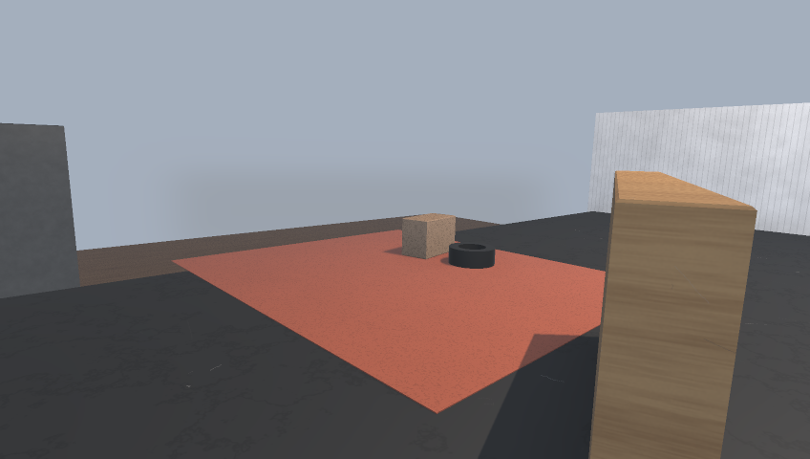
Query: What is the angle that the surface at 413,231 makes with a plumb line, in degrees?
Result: 0°.
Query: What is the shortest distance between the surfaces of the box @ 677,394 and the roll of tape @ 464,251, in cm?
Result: 19.0 cm.
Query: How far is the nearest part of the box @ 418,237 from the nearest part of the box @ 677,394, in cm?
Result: 24.6 cm.
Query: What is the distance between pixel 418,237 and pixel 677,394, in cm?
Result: 43.7 cm.
